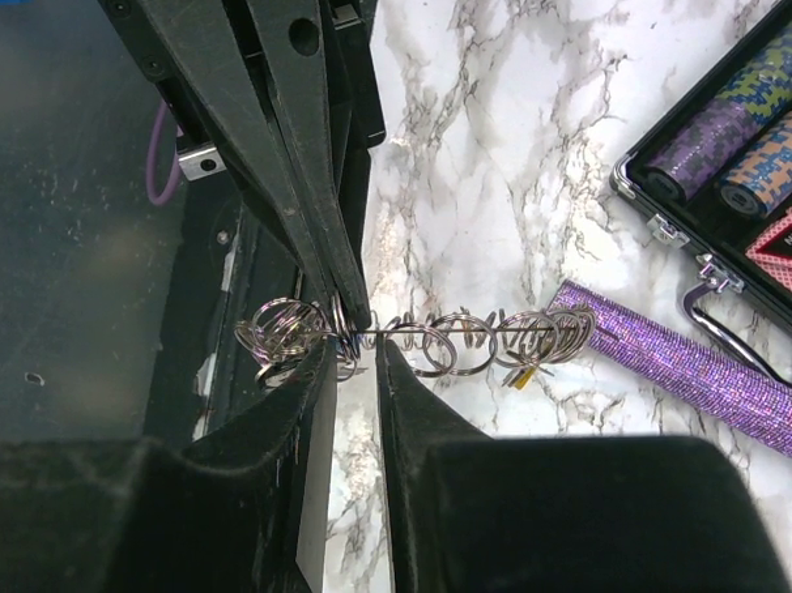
If you push the purple glitter tube near 723,126 toward the centre of the photo, on which side of it are you, right or left? Answer in JSON.
Answer:
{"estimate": "right"}
If something struck the purple glitter tube near 723,126 on its left as seen in the photo, would the purple glitter tube near 723,126 move toward the middle or the edge of the frame? Answer in JSON.
Answer:
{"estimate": "the edge"}
In a sideways sweep starting at the far left edge of the camera view, does the gripper line up with the purple glittery tube near 729,391 before or after its current spot? Answer in JSON.
Answer:
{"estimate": "after"}
Should an alarm that triggers when the purple glittery tube near 729,391 is left of the gripper in the camera view stay silent? Answer in JSON.
Answer:
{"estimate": "yes"}
